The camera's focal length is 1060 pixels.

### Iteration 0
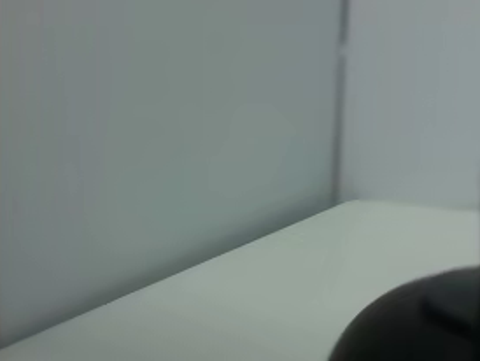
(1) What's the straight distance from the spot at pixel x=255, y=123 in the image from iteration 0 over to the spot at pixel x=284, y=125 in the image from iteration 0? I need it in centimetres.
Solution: 4.2 centimeters
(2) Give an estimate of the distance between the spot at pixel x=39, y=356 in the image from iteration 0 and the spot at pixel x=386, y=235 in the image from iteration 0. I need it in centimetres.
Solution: 30.0 centimeters

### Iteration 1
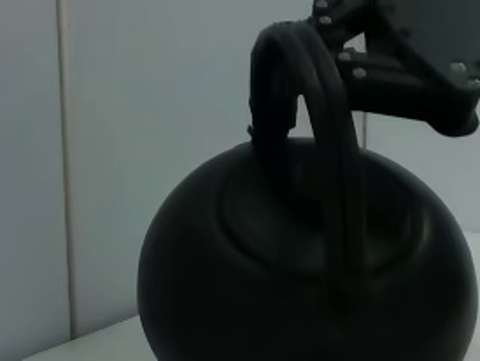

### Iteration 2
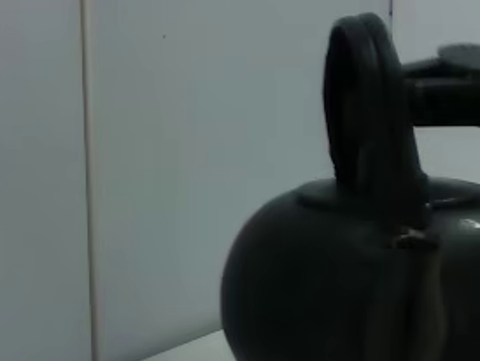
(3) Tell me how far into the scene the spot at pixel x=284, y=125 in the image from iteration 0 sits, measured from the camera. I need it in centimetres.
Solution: 74.8 centimeters
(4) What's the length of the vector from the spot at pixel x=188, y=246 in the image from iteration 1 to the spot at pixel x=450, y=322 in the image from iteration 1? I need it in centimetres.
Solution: 8.9 centimeters
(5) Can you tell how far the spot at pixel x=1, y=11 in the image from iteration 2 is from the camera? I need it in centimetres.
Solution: 56.7 centimeters
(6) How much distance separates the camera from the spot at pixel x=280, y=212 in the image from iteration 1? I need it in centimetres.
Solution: 35.5 centimeters
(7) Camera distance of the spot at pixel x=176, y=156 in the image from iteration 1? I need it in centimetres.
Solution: 72.7 centimeters
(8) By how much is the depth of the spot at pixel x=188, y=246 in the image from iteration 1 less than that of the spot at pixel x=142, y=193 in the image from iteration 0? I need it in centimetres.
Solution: 25.5 centimeters
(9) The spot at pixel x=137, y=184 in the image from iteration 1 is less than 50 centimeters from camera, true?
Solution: no
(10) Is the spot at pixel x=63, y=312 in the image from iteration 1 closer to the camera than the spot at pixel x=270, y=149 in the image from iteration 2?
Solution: yes
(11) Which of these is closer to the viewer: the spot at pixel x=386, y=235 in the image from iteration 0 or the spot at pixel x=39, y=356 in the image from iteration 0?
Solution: the spot at pixel x=39, y=356 in the image from iteration 0
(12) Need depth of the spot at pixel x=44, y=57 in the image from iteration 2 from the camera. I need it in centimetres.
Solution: 59.6 centimeters
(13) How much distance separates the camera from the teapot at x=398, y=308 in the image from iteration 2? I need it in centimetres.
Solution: 34.4 centimeters
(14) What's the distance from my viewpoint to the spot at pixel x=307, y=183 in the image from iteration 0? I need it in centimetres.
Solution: 78.9 centimeters
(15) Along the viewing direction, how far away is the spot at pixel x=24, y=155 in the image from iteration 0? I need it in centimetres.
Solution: 52.2 centimeters
